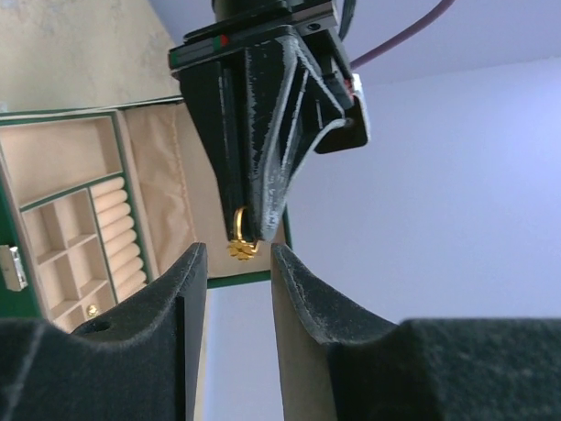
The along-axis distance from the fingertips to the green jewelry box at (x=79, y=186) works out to 16.4 cm.
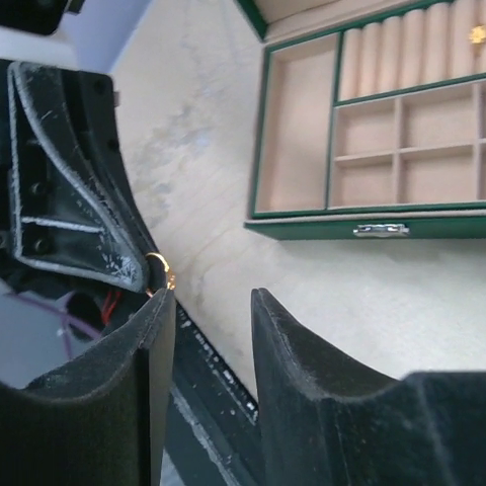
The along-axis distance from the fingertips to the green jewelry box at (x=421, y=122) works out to 18.4 cm.
